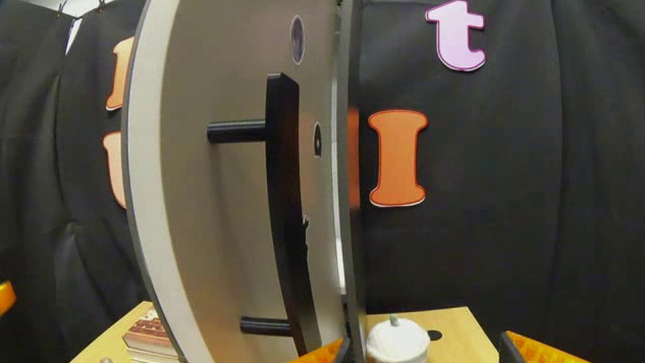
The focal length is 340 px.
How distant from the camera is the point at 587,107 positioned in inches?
27.09

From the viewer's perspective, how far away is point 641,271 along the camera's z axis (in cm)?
47.1

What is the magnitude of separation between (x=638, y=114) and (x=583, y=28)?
396mm

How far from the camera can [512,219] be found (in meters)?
0.824

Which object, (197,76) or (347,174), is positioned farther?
(347,174)

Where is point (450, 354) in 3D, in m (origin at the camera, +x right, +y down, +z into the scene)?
(0.275, 0.468, 0.626)

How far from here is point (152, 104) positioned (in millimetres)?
105

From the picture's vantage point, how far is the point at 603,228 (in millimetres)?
622

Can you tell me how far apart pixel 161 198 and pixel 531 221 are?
3.209 feet

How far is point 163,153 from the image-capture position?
11.0 cm

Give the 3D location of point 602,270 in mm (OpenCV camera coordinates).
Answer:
(738, 282, 606)

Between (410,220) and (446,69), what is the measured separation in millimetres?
503

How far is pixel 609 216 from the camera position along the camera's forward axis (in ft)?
1.978

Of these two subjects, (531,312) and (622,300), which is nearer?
(622,300)

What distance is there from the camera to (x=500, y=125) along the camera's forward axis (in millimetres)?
812

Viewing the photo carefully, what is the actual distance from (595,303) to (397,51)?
1010 mm

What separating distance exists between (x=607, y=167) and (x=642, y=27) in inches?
18.59

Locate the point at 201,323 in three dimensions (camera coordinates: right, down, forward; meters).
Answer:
(-0.056, 0.065, 0.120)

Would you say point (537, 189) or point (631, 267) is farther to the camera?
point (537, 189)

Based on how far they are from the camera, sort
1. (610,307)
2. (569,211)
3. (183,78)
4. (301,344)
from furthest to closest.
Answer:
(569,211), (610,307), (301,344), (183,78)

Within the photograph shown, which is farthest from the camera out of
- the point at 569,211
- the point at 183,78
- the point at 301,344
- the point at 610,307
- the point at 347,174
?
the point at 569,211

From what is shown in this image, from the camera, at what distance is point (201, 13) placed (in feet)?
0.387

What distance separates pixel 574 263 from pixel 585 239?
10.1cm
